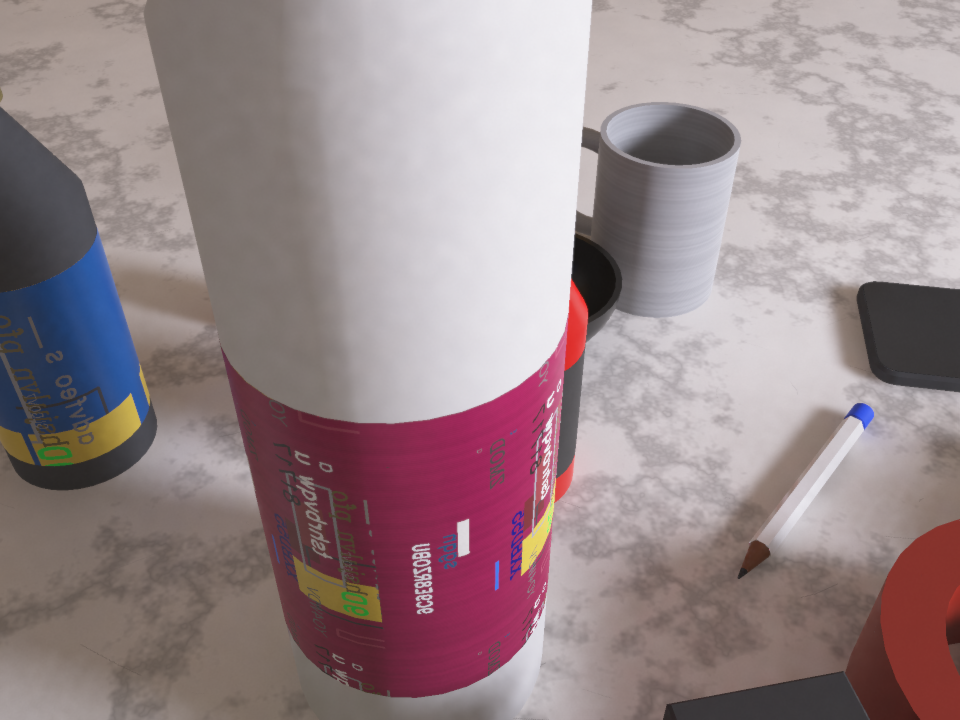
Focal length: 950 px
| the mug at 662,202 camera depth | 17.3 inches |
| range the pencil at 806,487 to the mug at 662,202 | 5.7 inches |
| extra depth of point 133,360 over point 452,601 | 5.5 inches |
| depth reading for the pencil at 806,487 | 15.2 inches |
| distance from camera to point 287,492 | 9.3 inches |
